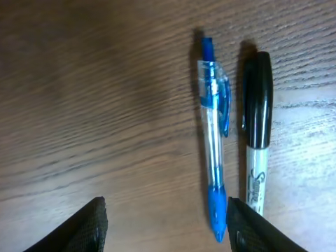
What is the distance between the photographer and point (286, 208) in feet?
0.529

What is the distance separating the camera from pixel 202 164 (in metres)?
0.147

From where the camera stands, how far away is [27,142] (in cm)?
14.7

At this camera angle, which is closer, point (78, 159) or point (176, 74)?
point (176, 74)

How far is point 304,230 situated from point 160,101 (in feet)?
0.486

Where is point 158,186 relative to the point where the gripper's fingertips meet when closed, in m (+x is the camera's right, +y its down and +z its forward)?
(-0.006, 0.007, 0.063)

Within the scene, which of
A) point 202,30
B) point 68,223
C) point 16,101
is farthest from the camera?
point 16,101

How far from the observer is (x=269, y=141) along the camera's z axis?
4.93 inches

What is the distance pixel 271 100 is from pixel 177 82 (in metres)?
0.049

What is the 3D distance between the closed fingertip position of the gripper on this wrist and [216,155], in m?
0.053

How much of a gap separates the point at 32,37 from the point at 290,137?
0.508 feet

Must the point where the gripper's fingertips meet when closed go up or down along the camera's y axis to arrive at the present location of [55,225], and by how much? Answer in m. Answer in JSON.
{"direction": "down", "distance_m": 0.046}

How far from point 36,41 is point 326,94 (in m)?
0.158

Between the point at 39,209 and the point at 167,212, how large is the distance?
0.099 metres

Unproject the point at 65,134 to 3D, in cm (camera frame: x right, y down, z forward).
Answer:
(-6.5, 0.5, 14.3)

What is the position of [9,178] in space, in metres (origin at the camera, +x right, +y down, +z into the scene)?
(-0.114, 0.038, 0.162)

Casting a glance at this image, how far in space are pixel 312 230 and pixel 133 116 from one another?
15.9cm

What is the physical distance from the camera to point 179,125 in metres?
0.136

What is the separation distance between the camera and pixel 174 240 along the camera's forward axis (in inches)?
7.19

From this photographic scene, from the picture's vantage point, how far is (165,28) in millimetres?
112

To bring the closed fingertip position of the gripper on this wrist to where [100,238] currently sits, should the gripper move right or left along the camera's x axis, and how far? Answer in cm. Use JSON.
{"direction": "left", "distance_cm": 2.6}

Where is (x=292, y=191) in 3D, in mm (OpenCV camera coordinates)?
(85, 44, 154)

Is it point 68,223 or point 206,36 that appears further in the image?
point 206,36

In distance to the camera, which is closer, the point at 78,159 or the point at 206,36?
the point at 206,36

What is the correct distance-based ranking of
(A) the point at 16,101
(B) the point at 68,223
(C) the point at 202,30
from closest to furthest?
(B) the point at 68,223 → (C) the point at 202,30 → (A) the point at 16,101

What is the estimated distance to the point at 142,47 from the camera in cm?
11.7

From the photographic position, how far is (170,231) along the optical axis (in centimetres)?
17.8
